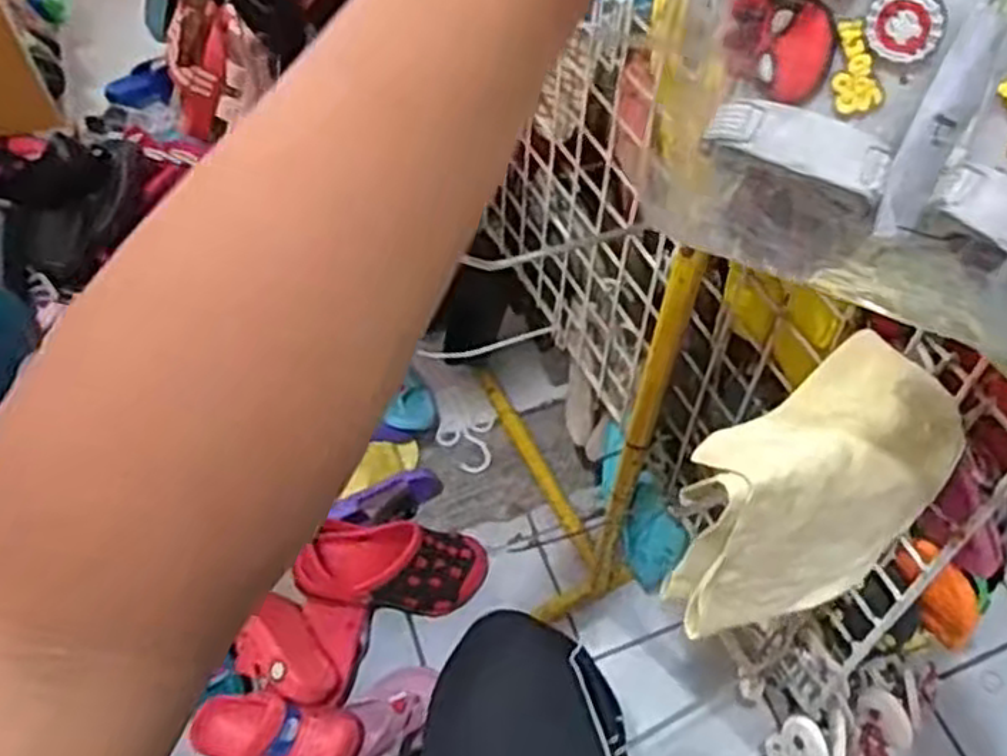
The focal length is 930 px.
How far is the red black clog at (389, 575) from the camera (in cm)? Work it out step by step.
Edges: (300, 553), (484, 580)
Real size: about 23.7 cm
Apparent size = sqrt((484 - 300)^2 + (580 - 553)^2) = 186 px
Distance = focal length * real size / apparent size = 930 * 23.7 / 186 = 118.5 cm
